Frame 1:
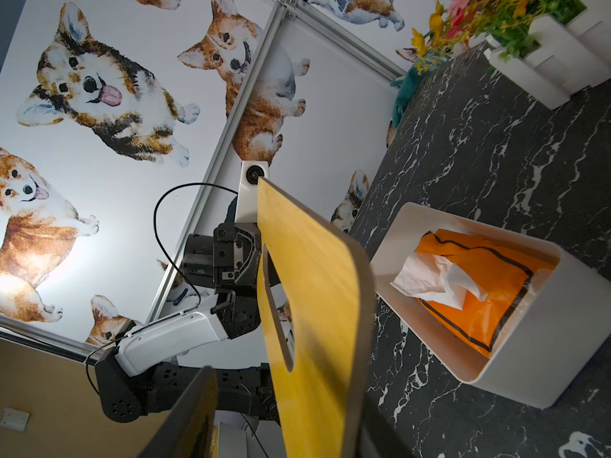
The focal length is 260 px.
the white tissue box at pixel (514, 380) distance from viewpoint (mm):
239
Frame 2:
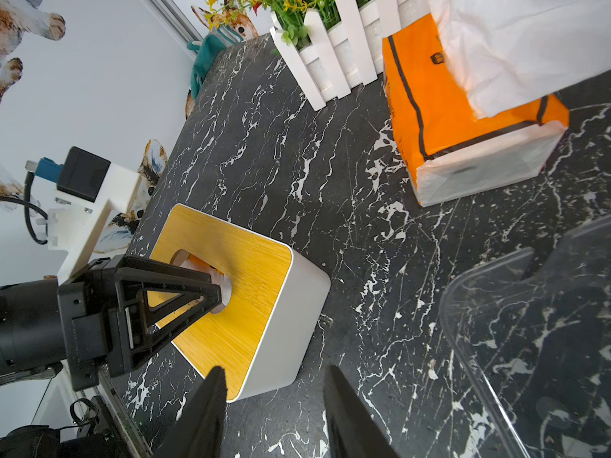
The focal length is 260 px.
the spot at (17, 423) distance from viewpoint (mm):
476
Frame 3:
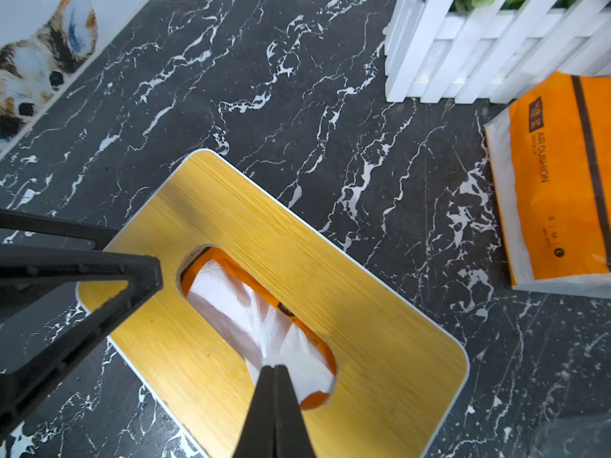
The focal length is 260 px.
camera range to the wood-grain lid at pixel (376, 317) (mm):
149
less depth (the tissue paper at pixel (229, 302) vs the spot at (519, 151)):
tissue paper at pixel (229, 302)
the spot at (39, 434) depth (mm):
200
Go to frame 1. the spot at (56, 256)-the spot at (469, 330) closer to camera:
spot at (469, 330)
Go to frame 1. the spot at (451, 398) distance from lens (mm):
334
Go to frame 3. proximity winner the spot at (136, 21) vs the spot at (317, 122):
spot at (317, 122)
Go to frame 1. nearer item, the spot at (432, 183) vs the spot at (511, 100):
spot at (511, 100)
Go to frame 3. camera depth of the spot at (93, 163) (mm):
279
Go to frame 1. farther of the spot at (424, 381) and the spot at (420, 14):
spot at (420, 14)
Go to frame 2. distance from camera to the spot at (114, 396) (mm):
397
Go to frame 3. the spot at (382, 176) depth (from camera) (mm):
284
